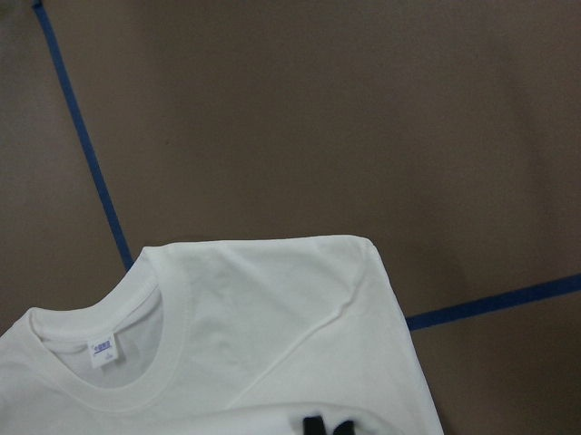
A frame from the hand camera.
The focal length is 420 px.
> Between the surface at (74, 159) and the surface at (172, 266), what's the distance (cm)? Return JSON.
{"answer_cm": 13.1}
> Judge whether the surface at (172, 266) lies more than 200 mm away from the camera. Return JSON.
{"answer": true}
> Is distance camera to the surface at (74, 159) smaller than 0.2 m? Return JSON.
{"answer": false}
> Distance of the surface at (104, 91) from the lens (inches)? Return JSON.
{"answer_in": 13.8}
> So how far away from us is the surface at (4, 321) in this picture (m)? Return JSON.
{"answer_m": 0.406}
